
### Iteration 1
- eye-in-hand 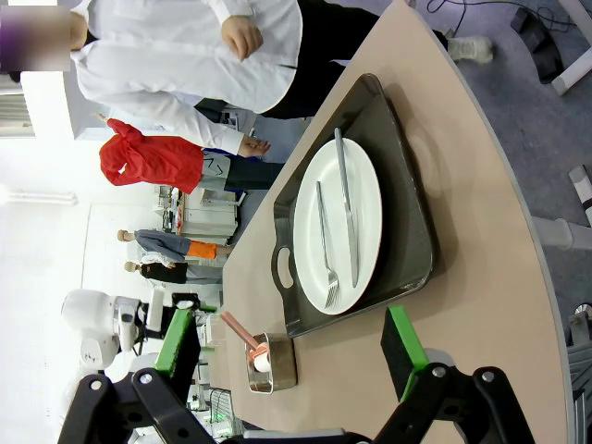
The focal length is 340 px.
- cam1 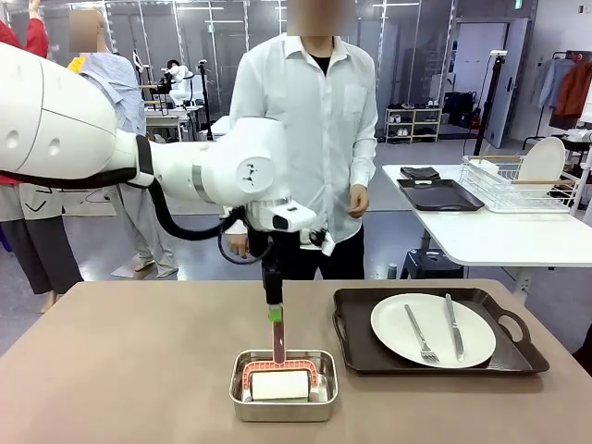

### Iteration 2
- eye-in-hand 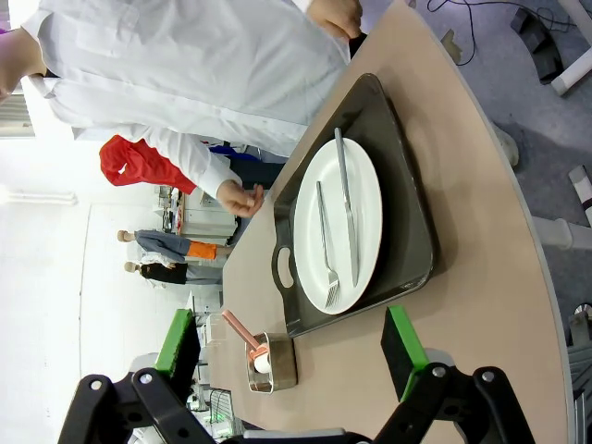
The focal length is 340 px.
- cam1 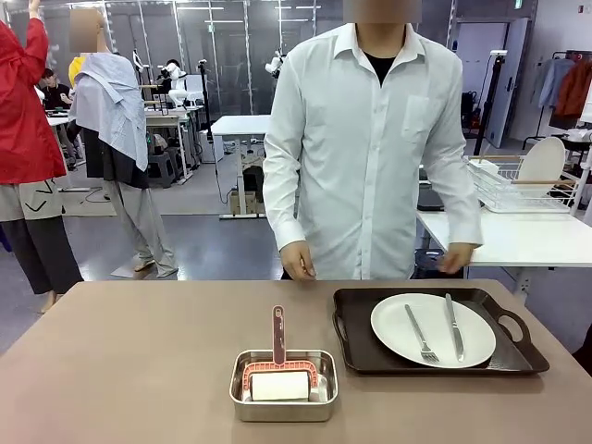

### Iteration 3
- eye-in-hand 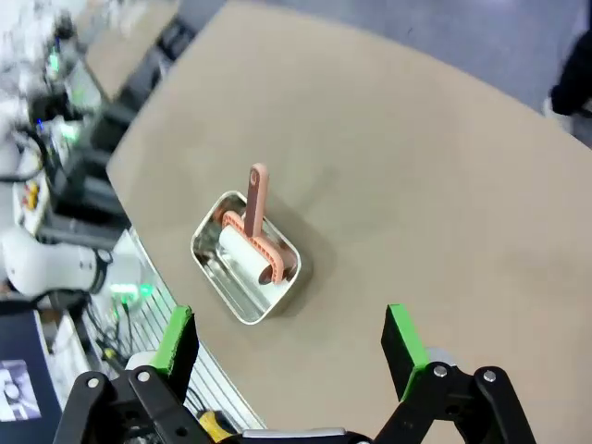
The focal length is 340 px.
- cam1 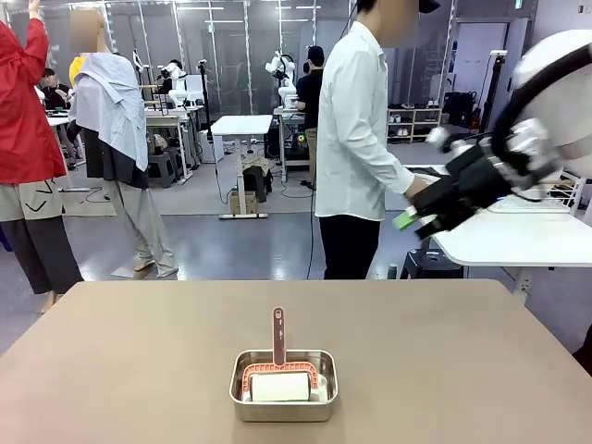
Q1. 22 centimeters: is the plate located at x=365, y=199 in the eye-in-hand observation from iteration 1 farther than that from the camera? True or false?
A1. true

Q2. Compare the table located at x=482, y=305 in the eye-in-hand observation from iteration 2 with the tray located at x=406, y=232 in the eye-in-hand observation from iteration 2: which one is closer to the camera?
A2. table

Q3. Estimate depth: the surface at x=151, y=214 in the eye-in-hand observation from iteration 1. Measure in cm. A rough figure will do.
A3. 570

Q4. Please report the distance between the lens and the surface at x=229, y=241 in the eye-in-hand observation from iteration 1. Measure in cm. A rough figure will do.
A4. 473

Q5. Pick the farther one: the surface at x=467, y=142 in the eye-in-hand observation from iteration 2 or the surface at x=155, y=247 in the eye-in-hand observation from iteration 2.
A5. surface at x=155, y=247 in the eye-in-hand observation from iteration 2

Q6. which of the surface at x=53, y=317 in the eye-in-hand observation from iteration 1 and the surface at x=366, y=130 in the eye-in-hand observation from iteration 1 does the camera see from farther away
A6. surface at x=53, y=317 in the eye-in-hand observation from iteration 1

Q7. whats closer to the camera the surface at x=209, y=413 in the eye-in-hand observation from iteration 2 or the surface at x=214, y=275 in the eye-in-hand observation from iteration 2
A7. surface at x=209, y=413 in the eye-in-hand observation from iteration 2

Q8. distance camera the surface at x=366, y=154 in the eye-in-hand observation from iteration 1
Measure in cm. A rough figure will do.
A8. 42

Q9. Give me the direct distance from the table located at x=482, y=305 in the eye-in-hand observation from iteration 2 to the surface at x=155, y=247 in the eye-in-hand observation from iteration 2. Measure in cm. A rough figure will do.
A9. 411

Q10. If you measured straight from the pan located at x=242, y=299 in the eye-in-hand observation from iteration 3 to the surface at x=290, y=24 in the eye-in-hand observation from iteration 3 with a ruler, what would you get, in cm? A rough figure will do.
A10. 55

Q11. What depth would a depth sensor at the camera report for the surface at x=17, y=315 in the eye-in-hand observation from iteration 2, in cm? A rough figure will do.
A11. 380

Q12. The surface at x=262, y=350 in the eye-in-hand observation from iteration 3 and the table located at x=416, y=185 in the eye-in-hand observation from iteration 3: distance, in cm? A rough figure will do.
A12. 32

